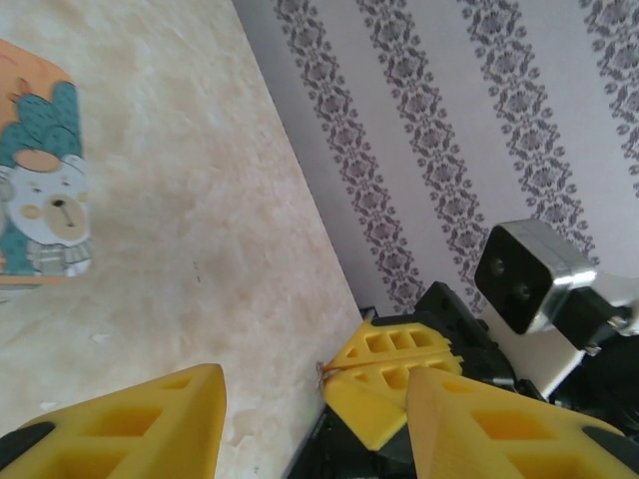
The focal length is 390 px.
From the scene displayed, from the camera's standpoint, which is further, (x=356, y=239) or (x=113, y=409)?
(x=356, y=239)

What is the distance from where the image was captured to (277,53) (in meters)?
0.69

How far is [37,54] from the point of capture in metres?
0.30

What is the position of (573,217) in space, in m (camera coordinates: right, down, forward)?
(0.397, -0.039, 0.592)

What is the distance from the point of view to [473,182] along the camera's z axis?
63.0 cm

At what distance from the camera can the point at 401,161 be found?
26.07 inches

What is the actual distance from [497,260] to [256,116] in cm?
46.7

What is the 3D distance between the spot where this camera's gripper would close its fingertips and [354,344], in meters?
0.10

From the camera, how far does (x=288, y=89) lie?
696 mm

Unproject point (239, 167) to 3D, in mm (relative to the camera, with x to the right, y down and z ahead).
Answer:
(-94, -96, 499)

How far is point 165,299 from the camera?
0.34 metres

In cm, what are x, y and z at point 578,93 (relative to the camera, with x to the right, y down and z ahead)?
(37.5, -21.1, 54.8)

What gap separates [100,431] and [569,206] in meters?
0.68

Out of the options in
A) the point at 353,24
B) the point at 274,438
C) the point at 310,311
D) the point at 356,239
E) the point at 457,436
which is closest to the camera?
the point at 457,436

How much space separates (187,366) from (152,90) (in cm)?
27.7

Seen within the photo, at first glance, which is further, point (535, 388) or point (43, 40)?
point (43, 40)

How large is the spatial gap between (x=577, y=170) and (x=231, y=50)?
1.772ft

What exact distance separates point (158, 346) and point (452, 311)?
0.23 m

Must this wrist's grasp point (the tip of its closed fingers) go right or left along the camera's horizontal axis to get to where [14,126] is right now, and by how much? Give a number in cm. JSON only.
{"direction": "left", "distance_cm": 15.2}

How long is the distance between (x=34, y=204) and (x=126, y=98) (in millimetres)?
212

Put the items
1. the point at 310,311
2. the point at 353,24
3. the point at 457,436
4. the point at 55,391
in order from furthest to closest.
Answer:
the point at 353,24
the point at 310,311
the point at 55,391
the point at 457,436

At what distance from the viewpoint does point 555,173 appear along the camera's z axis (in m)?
0.58

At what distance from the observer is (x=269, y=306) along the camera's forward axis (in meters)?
0.46

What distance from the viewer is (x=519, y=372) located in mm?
199

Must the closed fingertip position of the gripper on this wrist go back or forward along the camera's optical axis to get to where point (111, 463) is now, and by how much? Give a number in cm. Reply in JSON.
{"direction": "back", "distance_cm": 3.5}

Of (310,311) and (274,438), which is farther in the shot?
(310,311)

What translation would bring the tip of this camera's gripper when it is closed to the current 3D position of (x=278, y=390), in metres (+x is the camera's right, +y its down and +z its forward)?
(-0.039, 0.129, 0.338)
